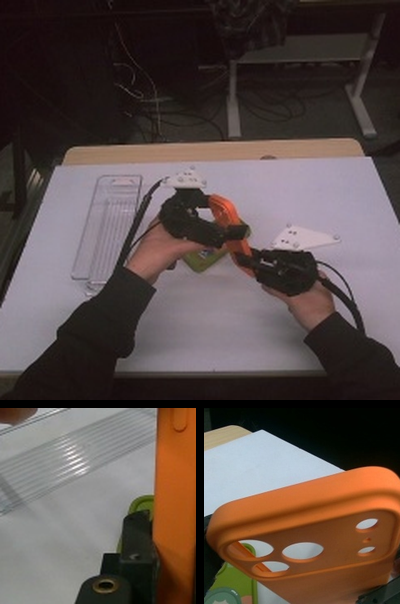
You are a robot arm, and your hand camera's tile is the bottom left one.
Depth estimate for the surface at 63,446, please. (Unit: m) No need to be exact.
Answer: 0.39
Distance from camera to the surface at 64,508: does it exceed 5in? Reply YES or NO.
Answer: YES.
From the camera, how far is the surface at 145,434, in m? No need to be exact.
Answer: 0.38
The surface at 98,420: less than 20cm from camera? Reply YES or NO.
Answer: NO.
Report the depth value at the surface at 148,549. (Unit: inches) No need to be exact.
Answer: 3
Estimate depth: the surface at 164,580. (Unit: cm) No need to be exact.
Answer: 8
